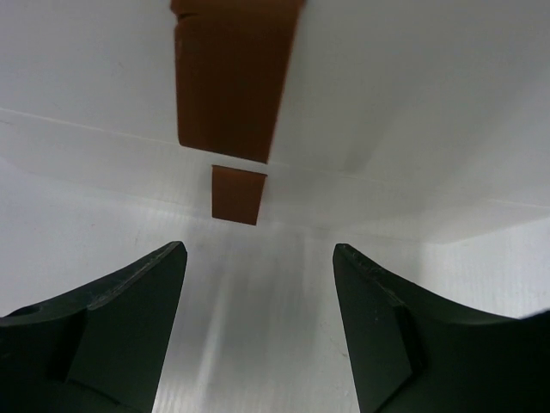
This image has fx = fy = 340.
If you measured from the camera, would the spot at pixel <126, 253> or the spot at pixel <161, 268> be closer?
The spot at pixel <161, 268> is in front.

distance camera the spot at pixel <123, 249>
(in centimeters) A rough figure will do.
The spot at pixel <123, 249> sits about 17 centimeters away.

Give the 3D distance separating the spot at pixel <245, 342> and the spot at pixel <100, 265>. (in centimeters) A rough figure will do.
I'd say 8 centimeters.

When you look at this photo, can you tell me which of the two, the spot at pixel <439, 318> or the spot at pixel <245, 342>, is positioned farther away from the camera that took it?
The spot at pixel <245, 342> is deeper.

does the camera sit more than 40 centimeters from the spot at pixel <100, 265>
No

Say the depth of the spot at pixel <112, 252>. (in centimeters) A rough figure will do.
Close to 16 centimeters.

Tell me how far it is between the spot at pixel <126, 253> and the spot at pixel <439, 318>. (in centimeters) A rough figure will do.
roughly 14 centimeters

